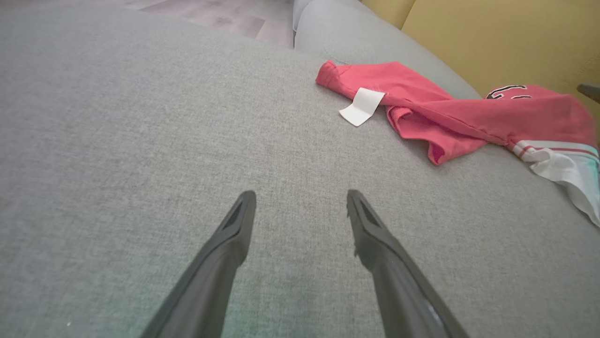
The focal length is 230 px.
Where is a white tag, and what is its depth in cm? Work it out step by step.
Pixel: (357, 113)
Edge pixels: (355, 97), (373, 113)
Apparent span = √((373 - 355)² + (113 - 97)²) = 24 px
Actual span ≈ 2.5 cm
Depth = focal length × actual span / apparent span = 230 × 2.5 / 24 = 24.0 cm
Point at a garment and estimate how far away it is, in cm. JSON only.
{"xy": [528, 119], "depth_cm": 26.2}
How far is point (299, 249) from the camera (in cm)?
12.8
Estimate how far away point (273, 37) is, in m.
1.680
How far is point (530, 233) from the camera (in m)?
0.188
